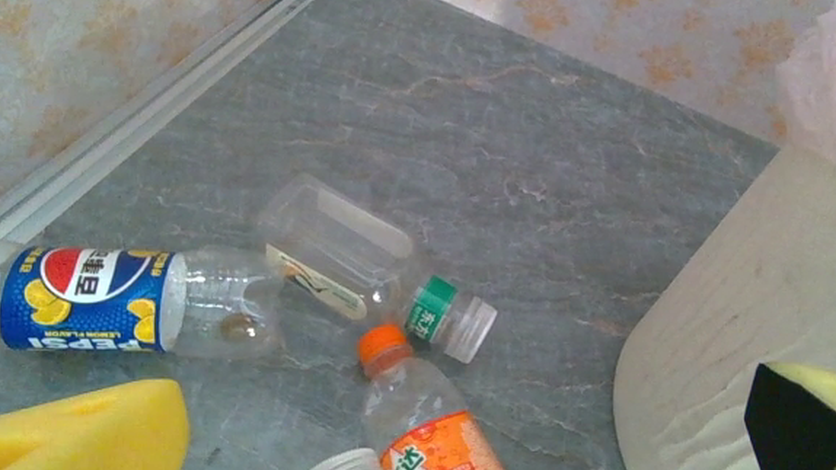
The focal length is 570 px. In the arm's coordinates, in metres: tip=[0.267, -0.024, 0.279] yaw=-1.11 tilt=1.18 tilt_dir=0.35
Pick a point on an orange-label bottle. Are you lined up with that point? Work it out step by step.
Orange-label bottle: pixel (440, 459)
Spot straight below the gripper: below the image
Error right in the image ≈ 0.041 m
Error up in the image ≈ 0.050 m
Image right, in the arm's axes = (cos(yaw), sin(yaw)) = (cos(-1.11), sin(-1.11)) = (0.445, -0.896)
Image up, in the arm's axes = (-sin(yaw), cos(yaw)) = (0.896, 0.445)
Move = error right * image right + error up * image up = 0.041 * (0.445, -0.896) + 0.050 * (0.896, 0.445) = (0.063, -0.014) m
Goal = tip + move = (0.267, -0.024) + (0.063, -0.014) = (0.330, -0.038) m
Length of the move = sqrt(0.063^2 + (-0.014)^2) = 0.065 m
Lined up (within 0.02 m)? 0.065 >= 0.02, so no
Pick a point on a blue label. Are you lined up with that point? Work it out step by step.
Blue label: pixel (67, 297)
Spot straight below the gripper: below the image
Error right in the image ≈ -0.162 m
Error up in the image ≈ 0.115 m
Image right, in the arm's axes = (cos(yaw), sin(yaw)) = (cos(-1.11), sin(-1.11)) = (0.445, -0.896)
Image up, in the arm's axes = (-sin(yaw), cos(yaw)) = (0.896, 0.445)
Move = error right * image right + error up * image up = -0.162 * (0.445, -0.896) + 0.115 * (0.896, 0.445) = (0.031, 0.196) m
Goal = tip + move = (0.267, -0.024) + (0.031, 0.196) = (0.298, 0.172) m
Length of the move = sqrt(0.031^2 + 0.196^2) = 0.198 m
Lined up (within 0.02 m)? 0.198 >= 0.02, so no
